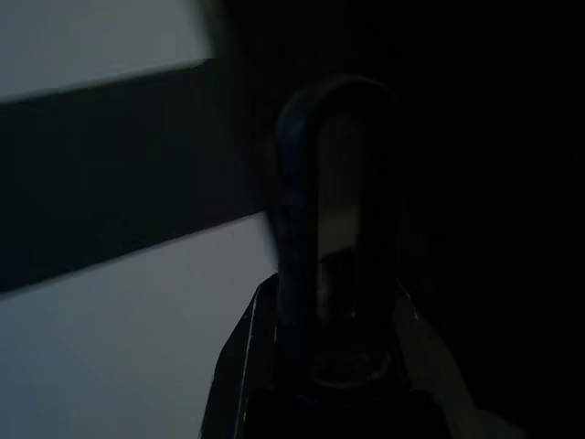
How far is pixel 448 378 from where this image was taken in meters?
0.068

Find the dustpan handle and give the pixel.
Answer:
(333,229)

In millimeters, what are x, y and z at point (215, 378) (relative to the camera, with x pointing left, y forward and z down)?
(13, 65, 29)

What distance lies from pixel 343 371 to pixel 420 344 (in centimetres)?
1.7

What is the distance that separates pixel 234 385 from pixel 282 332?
1.2 centimetres

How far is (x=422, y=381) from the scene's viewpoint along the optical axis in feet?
0.215

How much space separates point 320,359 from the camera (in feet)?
0.229

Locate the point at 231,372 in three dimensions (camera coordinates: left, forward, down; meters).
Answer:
(0.010, 0.067, 0.028)

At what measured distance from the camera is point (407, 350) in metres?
0.070

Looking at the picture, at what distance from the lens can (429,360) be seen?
0.230ft

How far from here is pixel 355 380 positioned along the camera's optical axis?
67mm

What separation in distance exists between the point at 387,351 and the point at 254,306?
28 millimetres

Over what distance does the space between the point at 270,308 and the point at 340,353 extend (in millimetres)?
17

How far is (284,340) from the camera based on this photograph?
6.9 centimetres

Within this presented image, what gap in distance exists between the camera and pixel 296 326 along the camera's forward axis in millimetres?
67
